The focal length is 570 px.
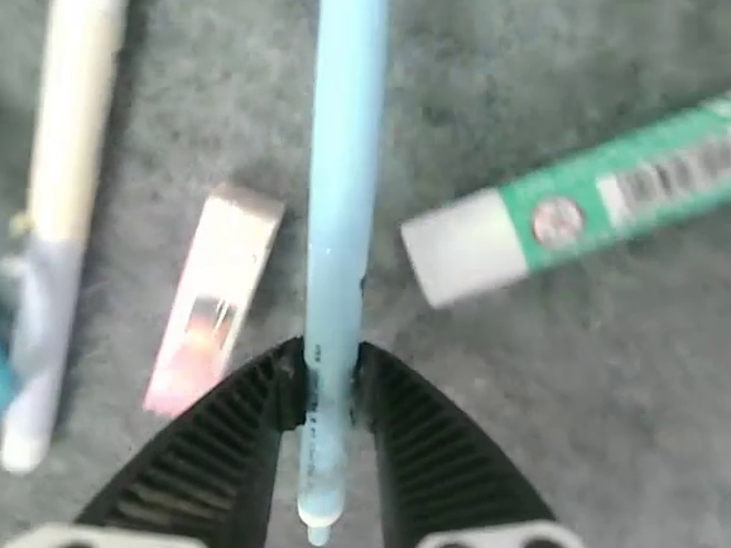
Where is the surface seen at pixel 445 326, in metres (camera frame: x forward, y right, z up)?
(0.148, 0.021, -0.014)

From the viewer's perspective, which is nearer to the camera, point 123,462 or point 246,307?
point 246,307

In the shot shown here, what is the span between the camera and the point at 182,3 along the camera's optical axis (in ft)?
0.39

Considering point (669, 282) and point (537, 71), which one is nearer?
point (537, 71)

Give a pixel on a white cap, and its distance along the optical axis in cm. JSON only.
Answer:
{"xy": [465, 249], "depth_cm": 12.1}

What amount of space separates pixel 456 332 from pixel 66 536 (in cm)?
10.0

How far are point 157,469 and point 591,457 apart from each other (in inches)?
4.94

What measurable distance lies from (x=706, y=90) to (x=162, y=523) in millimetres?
131

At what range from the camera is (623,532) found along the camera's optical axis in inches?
6.98

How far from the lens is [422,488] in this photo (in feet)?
0.30

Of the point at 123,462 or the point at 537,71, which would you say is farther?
the point at 123,462

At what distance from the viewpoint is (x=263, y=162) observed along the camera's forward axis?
5.18 inches

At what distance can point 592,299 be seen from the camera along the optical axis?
0.470 feet

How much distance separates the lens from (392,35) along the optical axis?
118 mm

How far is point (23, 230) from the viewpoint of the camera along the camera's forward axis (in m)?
0.14

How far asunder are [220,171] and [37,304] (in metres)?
0.06

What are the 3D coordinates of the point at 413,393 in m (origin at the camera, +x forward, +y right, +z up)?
(0.114, 0.010, -0.024)

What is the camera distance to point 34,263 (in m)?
0.14

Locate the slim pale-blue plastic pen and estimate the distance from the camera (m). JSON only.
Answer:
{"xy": [344, 155], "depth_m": 0.097}
